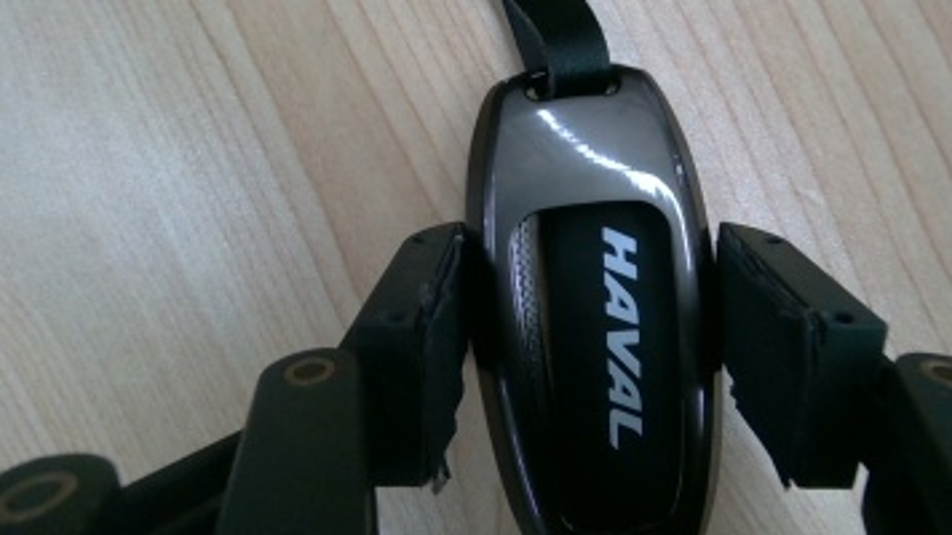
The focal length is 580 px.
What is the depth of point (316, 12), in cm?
11.0
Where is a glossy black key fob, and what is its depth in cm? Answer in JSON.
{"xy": [595, 349], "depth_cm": 8.3}
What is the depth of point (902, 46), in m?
0.11
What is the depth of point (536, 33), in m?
0.08
